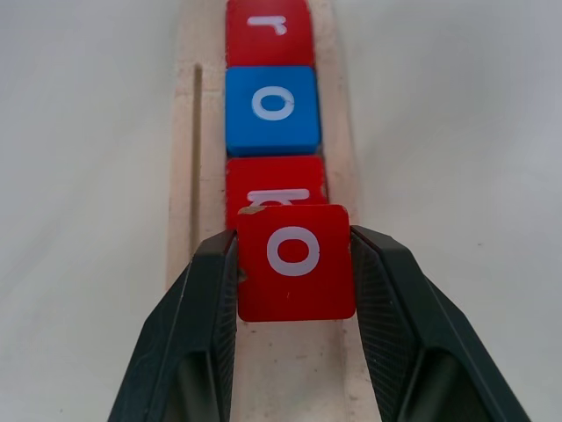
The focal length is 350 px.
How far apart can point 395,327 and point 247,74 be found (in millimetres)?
96

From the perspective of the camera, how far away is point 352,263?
0.311ft

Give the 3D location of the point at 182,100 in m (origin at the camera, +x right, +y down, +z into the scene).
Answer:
(-0.037, -0.043, 0.135)

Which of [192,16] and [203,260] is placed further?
[192,16]

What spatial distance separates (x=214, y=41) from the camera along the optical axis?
0.141 m

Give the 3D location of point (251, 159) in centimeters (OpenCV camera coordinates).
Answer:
(-0.8, -1.6, 11.1)

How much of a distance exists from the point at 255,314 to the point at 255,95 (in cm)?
7.4

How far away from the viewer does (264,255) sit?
93mm

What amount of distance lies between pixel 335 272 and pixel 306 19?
9.7 cm

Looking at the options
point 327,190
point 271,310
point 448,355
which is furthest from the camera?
point 327,190

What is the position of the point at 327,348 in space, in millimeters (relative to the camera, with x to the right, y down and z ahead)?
(17, 45, 112)

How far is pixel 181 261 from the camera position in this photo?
11.6 centimetres

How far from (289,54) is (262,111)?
0.076 ft

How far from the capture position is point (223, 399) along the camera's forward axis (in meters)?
0.067

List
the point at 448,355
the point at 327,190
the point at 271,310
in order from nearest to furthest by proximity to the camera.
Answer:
the point at 448,355, the point at 271,310, the point at 327,190

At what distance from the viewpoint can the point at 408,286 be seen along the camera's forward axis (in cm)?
6.7

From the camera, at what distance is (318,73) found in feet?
0.454

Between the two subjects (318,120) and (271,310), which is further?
(318,120)

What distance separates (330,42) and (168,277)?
4.40 inches

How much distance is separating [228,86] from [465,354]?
10.5cm

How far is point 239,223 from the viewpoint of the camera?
0.096 m

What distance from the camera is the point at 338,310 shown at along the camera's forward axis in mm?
91

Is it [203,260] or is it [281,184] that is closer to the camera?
[203,260]
